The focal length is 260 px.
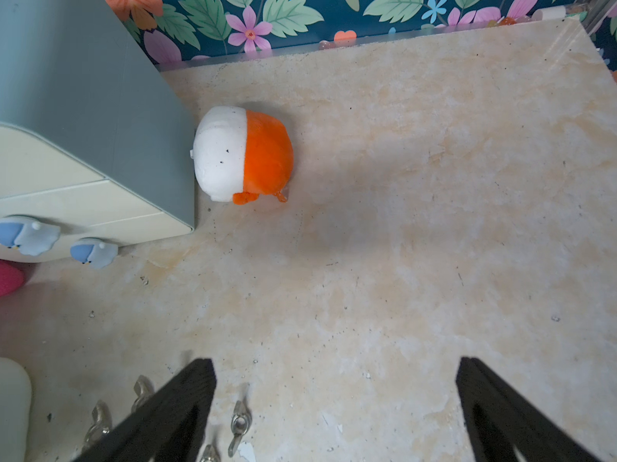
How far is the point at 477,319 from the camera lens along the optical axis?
0.753 ft

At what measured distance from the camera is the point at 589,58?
0.31 meters

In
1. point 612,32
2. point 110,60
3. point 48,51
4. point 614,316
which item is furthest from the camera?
point 612,32

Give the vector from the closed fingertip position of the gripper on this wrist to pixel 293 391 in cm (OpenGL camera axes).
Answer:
(-1.9, -8.1, -13.4)

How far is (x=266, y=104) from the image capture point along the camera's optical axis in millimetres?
326

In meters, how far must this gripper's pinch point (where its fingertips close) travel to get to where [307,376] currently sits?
0.15

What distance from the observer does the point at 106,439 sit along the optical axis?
7.1 centimetres

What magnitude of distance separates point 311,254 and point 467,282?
152 mm

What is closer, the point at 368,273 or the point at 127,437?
the point at 127,437

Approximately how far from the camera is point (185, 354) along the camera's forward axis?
0.816 feet

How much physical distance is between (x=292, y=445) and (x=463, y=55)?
0.45m

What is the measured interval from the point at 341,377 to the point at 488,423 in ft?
0.55

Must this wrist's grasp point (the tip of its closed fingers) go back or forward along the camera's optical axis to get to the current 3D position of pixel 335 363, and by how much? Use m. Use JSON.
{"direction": "forward", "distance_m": 0.136}

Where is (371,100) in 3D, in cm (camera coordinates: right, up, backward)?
(7.9, 15.0, -31.4)

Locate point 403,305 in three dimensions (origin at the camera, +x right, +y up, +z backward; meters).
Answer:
(0.090, -0.065, -0.240)

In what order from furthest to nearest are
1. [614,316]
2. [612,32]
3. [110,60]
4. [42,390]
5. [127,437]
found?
[612,32] > [42,390] > [614,316] > [110,60] > [127,437]

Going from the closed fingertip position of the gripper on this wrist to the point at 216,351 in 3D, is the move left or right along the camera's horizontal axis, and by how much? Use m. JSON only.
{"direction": "left", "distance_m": 0.090}

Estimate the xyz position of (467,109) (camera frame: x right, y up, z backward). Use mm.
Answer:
(192, 136, -299)

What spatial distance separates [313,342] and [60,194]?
0.708ft

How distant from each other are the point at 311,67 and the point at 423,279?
282mm

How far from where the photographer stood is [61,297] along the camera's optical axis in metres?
0.28

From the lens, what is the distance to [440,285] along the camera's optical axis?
9.52 inches

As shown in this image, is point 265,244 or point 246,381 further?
point 265,244

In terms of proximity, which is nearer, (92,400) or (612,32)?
(92,400)

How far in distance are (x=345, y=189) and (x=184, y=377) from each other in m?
0.23

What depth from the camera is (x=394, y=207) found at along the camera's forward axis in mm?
270

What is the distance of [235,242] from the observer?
276 mm
